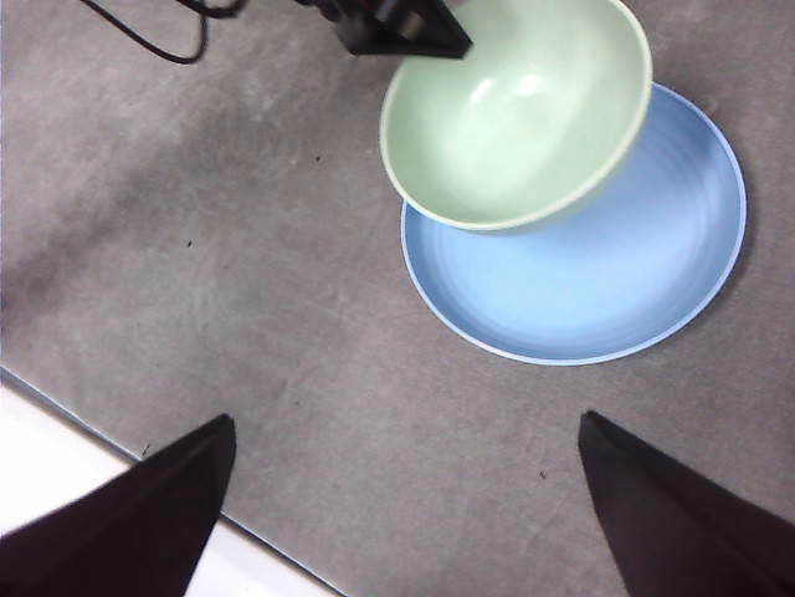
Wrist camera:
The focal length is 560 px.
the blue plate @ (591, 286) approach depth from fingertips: 8.4in
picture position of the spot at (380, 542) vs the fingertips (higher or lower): lower
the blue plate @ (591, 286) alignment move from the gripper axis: right: 4.3in; down: 1.7in
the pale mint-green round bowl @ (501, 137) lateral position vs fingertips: right: 2.2in
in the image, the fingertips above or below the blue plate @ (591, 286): below
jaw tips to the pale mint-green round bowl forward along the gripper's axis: 9.7in
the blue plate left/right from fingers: right: 4.3in
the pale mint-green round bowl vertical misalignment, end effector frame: up: 1.5in
